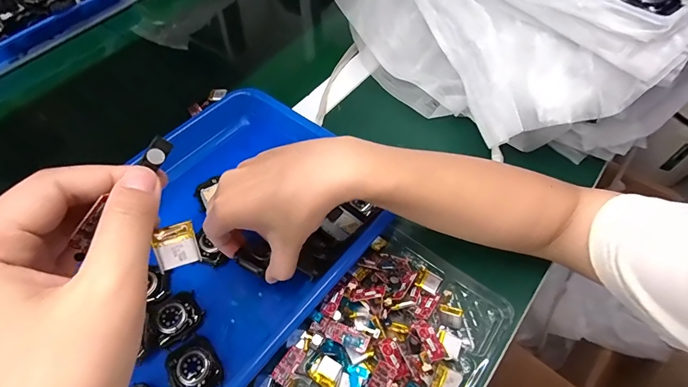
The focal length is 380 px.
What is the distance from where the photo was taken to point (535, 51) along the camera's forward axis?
365 mm

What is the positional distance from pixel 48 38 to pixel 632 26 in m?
0.74

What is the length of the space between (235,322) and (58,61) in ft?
1.97

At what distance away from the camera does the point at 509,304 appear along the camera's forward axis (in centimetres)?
33.2

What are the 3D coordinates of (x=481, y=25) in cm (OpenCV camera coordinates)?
(13.6, -16.8, 39.3)

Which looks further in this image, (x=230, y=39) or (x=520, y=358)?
(x=230, y=39)

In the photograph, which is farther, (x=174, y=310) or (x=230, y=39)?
(x=230, y=39)

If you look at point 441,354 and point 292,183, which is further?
point 441,354

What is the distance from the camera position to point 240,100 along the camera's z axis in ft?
1.44

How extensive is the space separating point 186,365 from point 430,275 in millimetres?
213

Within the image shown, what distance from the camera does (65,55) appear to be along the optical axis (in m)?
0.62

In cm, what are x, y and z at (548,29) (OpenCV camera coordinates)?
(18.2, -14.7, 35.6)

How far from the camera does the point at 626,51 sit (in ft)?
1.06

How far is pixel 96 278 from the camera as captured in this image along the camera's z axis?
116 mm

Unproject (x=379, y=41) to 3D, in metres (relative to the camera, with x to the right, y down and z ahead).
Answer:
(0.042, -0.182, 0.461)

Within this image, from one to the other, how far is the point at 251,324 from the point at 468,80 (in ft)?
1.03

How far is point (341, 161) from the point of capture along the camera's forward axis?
0.26 meters

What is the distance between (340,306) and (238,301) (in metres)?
0.09

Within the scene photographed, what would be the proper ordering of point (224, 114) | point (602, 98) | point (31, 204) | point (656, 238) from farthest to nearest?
point (224, 114) → point (602, 98) → point (656, 238) → point (31, 204)

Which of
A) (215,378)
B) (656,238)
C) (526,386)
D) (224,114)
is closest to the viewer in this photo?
(656,238)

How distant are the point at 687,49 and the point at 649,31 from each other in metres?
0.04

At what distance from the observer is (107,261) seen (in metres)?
0.12

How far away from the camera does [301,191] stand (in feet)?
0.83
